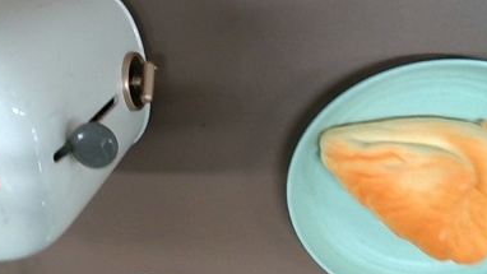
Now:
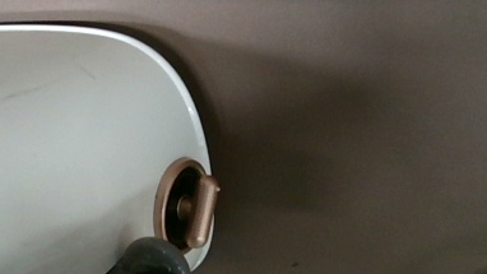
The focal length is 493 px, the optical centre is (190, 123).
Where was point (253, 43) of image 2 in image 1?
out of view
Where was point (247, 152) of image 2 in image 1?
[168, 52]
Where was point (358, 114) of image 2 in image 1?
[232, 17]
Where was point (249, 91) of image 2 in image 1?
[166, 11]
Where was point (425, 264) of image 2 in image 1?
[277, 104]
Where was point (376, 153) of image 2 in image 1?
[244, 39]
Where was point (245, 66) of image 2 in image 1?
out of view
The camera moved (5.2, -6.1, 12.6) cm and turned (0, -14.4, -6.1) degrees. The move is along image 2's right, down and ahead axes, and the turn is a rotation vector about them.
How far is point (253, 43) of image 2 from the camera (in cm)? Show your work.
Match in image 1: out of view, so can't triangulate
Depth ≈ 20.3 cm
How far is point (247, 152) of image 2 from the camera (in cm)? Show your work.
Match in image 1: (168, 52)
Lens distortion: small
With the camera's turn undone = (168, 52) rotated by (0, 14.4, 6.1) degrees = (301, 55)
Parallax in y = 55 - 152 = -97 px
Pixels from centre = 55 - 123 = -68 px
Depth = (focal length · move down - pixels from centre · move ahead) / parallax = (493 · (-6.1) - (-68) · 12.6) / (-97) = (-3007.3 - (-856.8)) / (-97) = -2150.5 / (-97) = 22.2 cm
